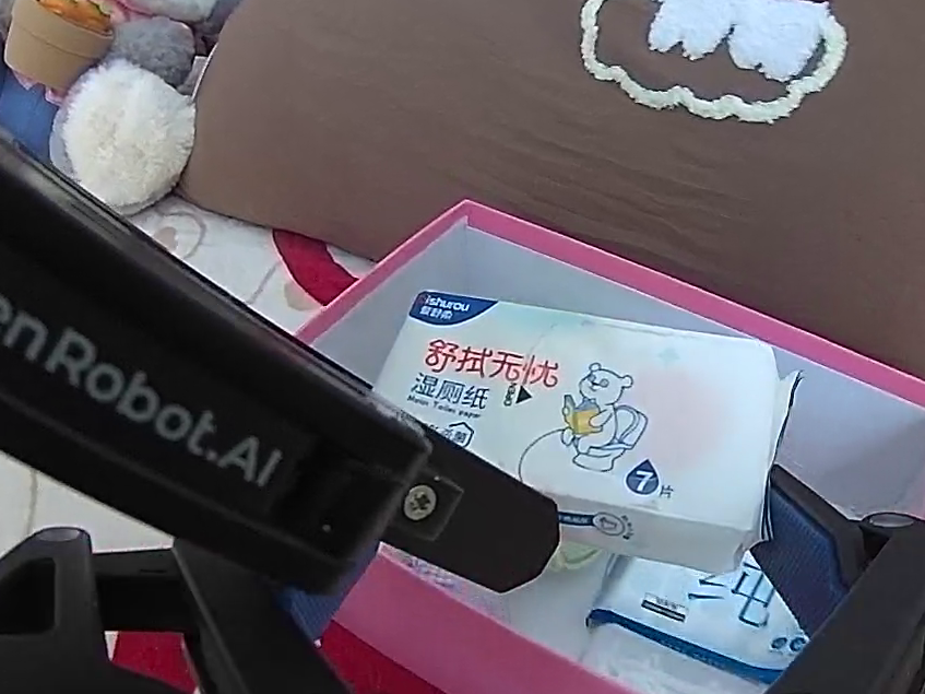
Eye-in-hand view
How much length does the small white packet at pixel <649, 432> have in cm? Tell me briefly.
Around 7.3 centimeters, longest side.
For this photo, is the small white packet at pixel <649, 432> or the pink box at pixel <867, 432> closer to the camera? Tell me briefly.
The small white packet, by the look of it.
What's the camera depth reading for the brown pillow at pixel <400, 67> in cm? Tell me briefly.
Approximately 51.7 centimeters.
